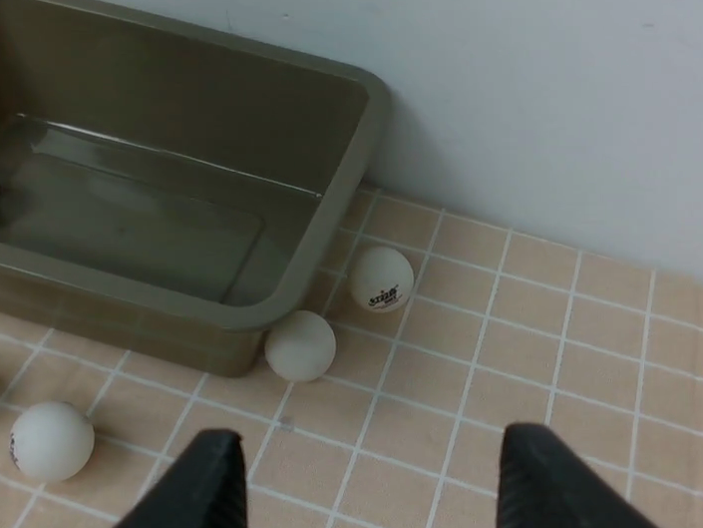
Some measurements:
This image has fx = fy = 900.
From the lens, pixel (495, 2) is about 0.514 metres away.
Along the camera's viewing axis, pixel (135, 314) is 0.469 metres out.
The depth of pixel (597, 230) is 0.600 metres.
The distance from pixel (495, 2) to pixel (614, 390) is 0.235 metres.
